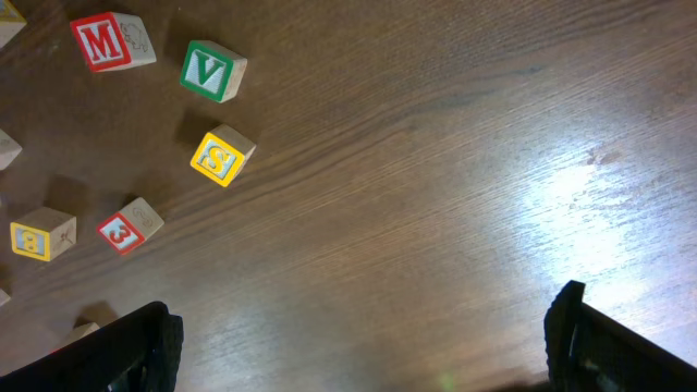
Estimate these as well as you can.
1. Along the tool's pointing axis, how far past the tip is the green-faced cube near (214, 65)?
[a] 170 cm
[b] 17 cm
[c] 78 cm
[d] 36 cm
b
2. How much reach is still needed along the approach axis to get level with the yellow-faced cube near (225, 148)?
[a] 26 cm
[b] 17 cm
b
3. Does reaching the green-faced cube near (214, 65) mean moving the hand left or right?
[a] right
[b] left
b
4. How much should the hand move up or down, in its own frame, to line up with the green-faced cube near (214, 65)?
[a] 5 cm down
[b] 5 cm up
b
